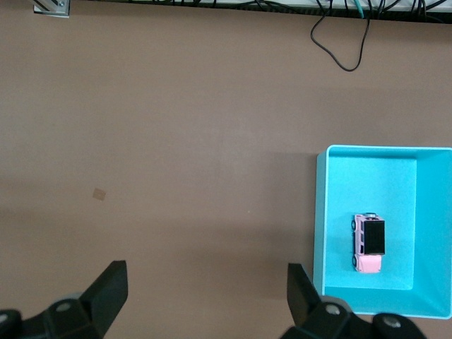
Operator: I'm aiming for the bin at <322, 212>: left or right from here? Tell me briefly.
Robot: Right, as far as I can tell.
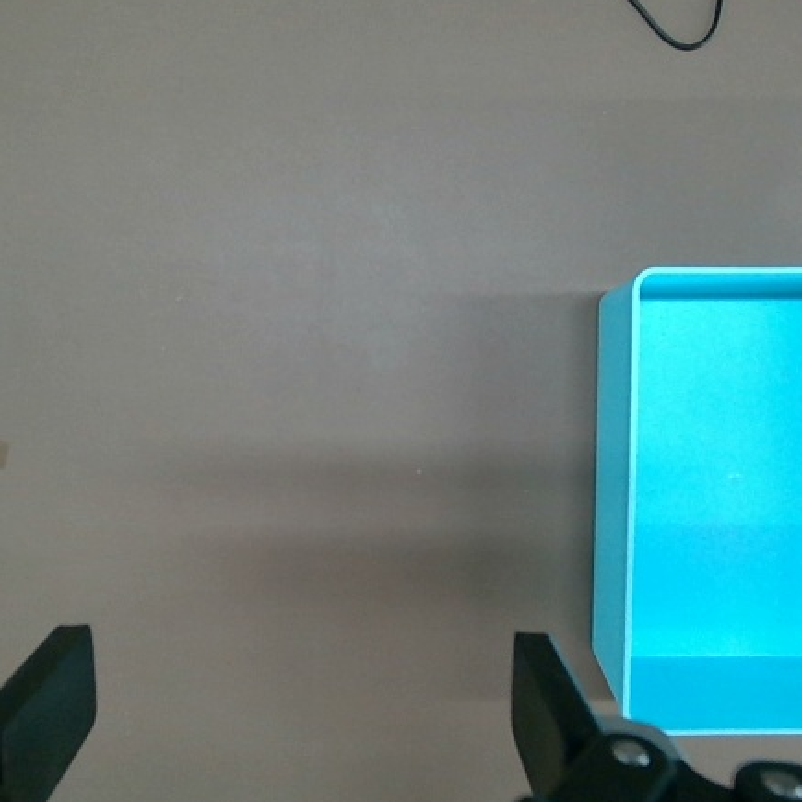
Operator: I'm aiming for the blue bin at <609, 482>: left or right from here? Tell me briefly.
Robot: Right, as far as I can tell.
